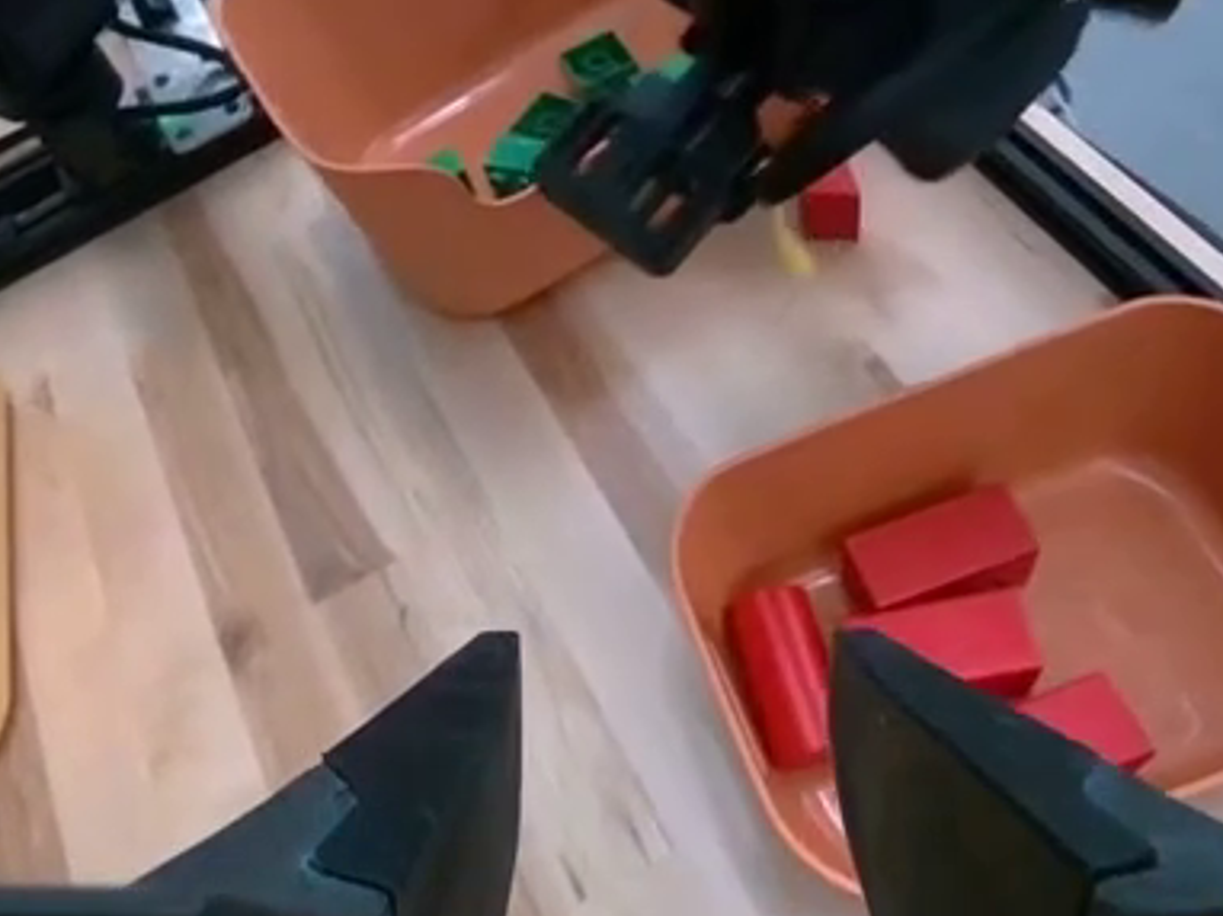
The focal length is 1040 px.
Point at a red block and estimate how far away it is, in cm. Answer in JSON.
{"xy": [955, 549], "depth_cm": 36.2}
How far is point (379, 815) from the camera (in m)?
0.07
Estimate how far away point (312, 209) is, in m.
0.56
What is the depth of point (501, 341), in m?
0.49
